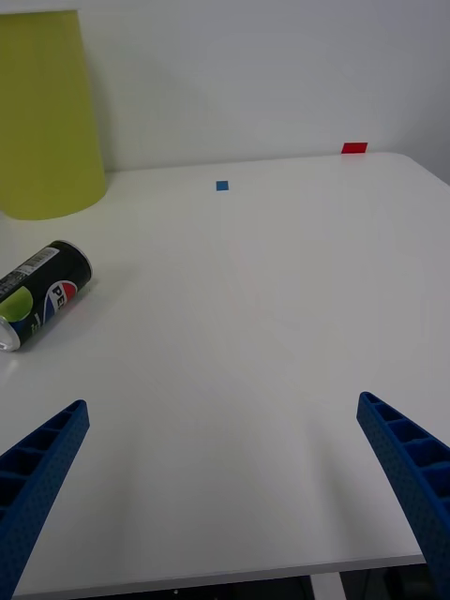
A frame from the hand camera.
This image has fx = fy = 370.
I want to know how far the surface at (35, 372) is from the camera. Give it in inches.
Looks like 11.8 in.
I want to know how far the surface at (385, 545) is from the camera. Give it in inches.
Looks like 7.7 in.
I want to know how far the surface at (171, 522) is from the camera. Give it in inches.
Looks like 8.2 in.
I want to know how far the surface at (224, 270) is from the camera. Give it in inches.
Looks like 15.8 in.
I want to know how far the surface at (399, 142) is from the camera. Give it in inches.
Looks like 25.9 in.
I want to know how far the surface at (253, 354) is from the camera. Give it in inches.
Looks like 12.0 in.
